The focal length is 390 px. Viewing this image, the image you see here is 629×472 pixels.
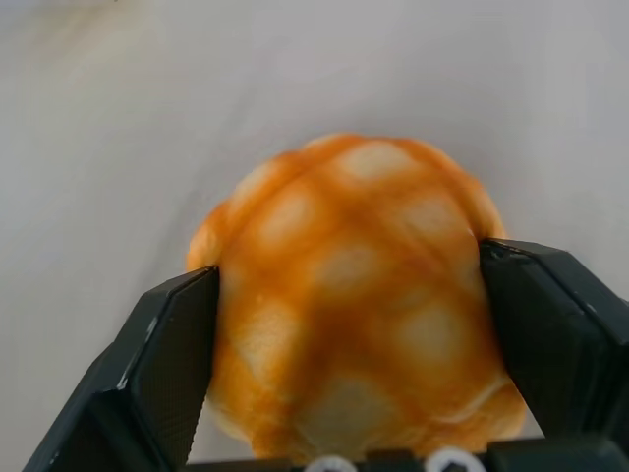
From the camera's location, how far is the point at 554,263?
0.233 feet

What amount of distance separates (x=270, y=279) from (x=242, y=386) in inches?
0.90

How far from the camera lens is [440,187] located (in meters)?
0.088

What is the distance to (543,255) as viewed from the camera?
7.3 cm

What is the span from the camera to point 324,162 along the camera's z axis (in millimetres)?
90

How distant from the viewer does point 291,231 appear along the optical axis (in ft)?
0.274

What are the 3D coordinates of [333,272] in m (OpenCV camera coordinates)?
(0.005, 0.007, 0.077)

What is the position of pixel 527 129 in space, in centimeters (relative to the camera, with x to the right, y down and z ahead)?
(6.9, -3.4, 12.2)

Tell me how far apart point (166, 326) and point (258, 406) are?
2.5 centimetres

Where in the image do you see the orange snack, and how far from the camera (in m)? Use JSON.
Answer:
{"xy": [360, 295], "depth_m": 0.076}

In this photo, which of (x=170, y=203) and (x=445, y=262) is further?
(x=170, y=203)

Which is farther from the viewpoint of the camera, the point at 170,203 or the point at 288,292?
the point at 170,203

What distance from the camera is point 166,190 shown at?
14.0 centimetres

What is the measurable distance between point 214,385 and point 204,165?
0.083 metres

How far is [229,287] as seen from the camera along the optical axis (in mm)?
89

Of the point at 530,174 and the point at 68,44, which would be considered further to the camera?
the point at 68,44

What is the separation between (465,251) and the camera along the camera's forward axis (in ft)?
0.276
